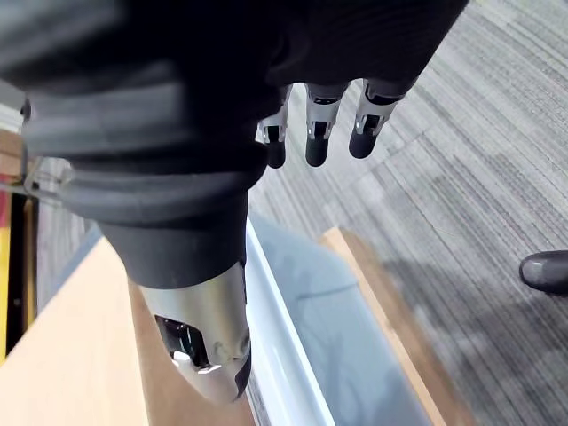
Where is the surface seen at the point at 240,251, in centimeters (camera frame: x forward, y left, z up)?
(6.7, 0.9, -0.7)

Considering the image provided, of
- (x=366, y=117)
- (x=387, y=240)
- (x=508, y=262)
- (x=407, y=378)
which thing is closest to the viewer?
(x=366, y=117)

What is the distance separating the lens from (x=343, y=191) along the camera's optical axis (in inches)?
27.63

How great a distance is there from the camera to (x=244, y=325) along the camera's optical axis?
0.255 ft

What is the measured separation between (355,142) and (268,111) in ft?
0.411

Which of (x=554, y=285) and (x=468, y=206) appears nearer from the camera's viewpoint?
(x=554, y=285)

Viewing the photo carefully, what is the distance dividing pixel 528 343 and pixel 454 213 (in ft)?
0.834

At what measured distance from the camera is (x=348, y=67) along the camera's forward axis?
7.3cm

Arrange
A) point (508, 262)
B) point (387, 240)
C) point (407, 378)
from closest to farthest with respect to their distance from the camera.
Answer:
point (407, 378) → point (508, 262) → point (387, 240)

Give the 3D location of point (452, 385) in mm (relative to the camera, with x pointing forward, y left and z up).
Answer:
(494, -322, -300)

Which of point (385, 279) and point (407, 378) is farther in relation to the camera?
point (385, 279)

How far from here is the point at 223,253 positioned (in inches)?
2.41

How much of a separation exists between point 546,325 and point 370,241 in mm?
325

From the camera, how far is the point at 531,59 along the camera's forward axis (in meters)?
0.530

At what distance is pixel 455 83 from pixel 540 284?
0.441 metres

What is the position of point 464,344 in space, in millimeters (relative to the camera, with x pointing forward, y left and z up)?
(501, -349, -227)

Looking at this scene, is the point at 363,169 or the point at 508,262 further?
the point at 363,169

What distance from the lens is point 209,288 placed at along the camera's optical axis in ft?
0.207

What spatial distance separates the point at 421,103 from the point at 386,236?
1.059 feet

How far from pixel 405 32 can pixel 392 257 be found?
591 mm

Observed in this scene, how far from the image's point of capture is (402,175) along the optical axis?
2.051 ft

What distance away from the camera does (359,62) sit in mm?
73

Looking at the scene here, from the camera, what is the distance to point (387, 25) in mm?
65
